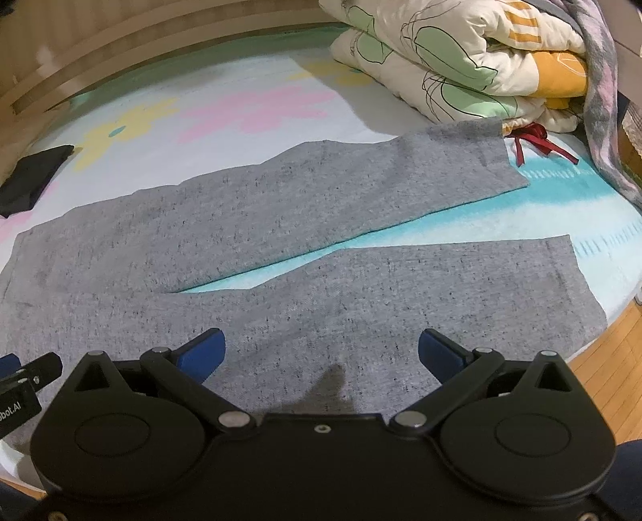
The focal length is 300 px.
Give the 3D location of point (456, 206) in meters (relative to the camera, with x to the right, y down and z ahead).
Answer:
(0.151, -0.070, 0.321)

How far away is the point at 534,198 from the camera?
0.334 m

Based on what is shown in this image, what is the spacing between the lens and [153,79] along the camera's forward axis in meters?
0.753

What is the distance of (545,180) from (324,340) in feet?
1.369

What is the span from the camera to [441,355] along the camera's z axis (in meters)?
0.107

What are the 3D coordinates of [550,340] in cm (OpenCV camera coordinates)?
(20.2, 6.7, 20.9)

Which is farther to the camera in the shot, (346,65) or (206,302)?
(346,65)

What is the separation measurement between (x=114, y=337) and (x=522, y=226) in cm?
45.2

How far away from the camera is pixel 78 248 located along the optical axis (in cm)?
30.3

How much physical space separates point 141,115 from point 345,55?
1.733 feet

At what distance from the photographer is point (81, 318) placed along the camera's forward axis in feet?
0.726

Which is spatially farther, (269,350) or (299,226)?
(299,226)

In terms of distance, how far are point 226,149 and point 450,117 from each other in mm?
346

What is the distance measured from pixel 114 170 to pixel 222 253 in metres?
0.353

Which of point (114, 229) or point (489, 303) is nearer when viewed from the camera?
point (489, 303)

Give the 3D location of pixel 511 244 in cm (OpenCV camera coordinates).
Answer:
(19.7, -2.4, 27.5)

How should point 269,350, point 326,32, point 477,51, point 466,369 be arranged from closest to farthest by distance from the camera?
point 466,369, point 269,350, point 477,51, point 326,32

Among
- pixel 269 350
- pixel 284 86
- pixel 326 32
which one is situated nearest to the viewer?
pixel 269 350

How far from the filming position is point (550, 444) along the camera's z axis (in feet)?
0.129

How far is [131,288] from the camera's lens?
0.834 feet

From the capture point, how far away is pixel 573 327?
0.698 feet

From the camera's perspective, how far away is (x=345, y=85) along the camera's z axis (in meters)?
0.560

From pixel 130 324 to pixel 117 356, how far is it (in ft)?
0.108
